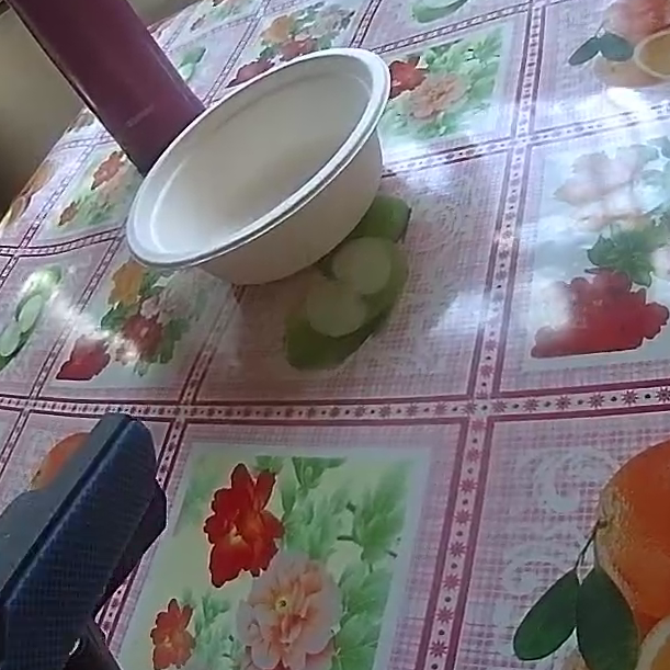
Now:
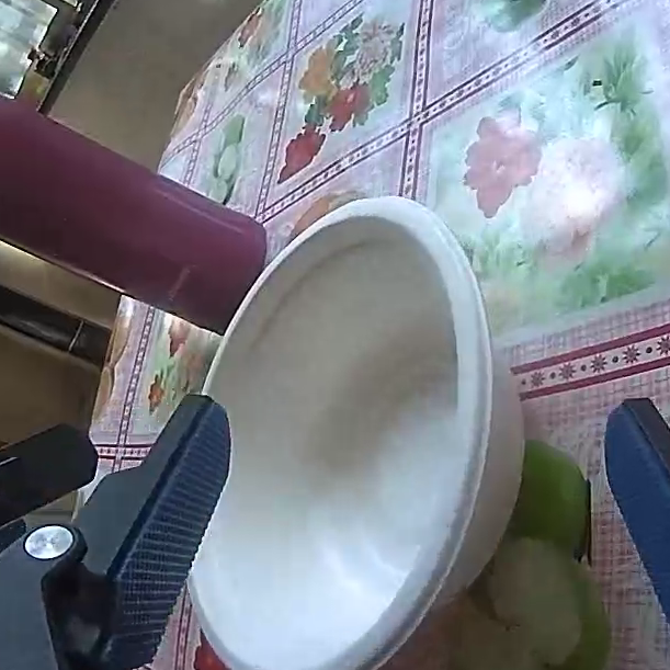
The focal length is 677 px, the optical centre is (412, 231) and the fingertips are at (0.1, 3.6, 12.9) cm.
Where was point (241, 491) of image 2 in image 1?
[178, 202]
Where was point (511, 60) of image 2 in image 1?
[421, 36]
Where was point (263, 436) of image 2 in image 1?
[203, 176]
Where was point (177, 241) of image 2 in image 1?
[148, 88]
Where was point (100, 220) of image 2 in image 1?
[103, 50]
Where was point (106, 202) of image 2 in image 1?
[114, 38]
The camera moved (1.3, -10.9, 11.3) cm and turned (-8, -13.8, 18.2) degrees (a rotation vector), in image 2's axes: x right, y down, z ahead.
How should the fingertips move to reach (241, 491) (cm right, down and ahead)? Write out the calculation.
Match in image 1: (178, 202)
Lens distortion: significant, but it mostly cancels in the depth
With the camera's turn undone = (178, 202) rotated by (8, 13.8, -18.2) degrees = (334, 158)
Shift in y = 158 − 491 = -333 px
Pixels from centre = 158 − 231 = -73 px
Depth = (focal length × move down − pixels from centre × move ahead) ÷ shift = (677 × (-10.9) − (-73) × 11.3) ÷ (-333) = (-7379.3 − (-824.9)) ÷ (-333) = -6554.4 ÷ (-333) = 19.7 cm
Right of the camera ≈ -5.4 cm
Down from the camera ≈ 8.2 cm
Offset = (right, down, depth) − fingertips = (-5.4, 8.2, 19.7) − (0.1, 3.6, 12.9) = (-5.5, 4.6, 6.8) cm
Is that point where the fingertips would close? no
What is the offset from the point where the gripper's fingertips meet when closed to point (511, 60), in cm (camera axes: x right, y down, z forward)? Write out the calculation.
Match in image 1: (421, 36)
Lens distortion: small
With the camera's turn undone = (421, 36) rotated by (8, 13.8, -18.2) degrees = (507, -95)
Shift in y = -95 − 60 = -155 px
Pixels from centre = -95 − 231 = -326 px
Depth = (focal length × move down − pixels from centre × move ahead) ÷ shift = (677 × (-10.9) − (-326) × 11.3) ÷ (-155) = (-7379.3 − (-3683.8)) ÷ (-155) = -3695.5 ÷ (-155) = 23.8 cm
Right of the camera ≈ 3.6 cm
Down from the camera ≈ -6.2 cm
Offset = (right, down, depth) − fingertips = (3.6, -6.2, 23.8) − (0.1, 3.6, 12.9) = (3.5, -9.8, 10.9) cm
Is that point where the fingertips would close? no
